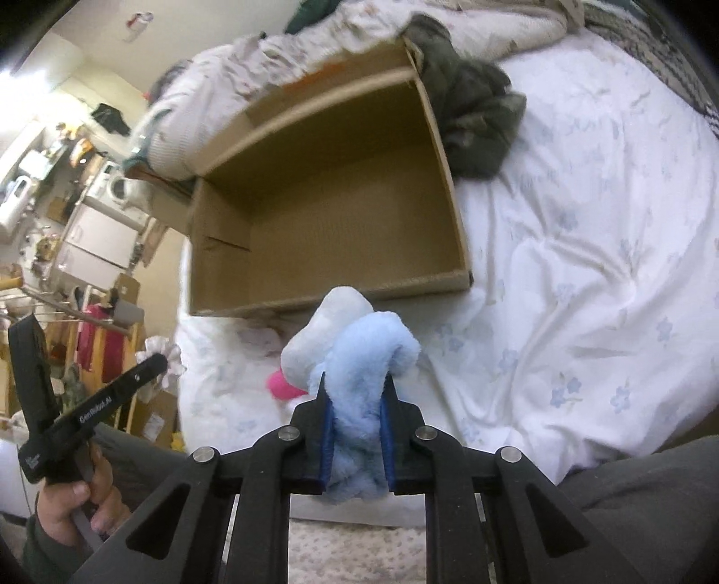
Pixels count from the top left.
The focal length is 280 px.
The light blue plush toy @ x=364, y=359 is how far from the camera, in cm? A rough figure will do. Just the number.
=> 10
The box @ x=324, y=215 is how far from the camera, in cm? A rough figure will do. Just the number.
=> 32
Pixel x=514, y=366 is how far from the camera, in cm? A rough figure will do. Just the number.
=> 20
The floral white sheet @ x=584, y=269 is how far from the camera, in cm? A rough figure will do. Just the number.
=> 19
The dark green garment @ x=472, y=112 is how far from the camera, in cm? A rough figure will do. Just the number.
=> 23
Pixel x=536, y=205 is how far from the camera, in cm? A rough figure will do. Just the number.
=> 23
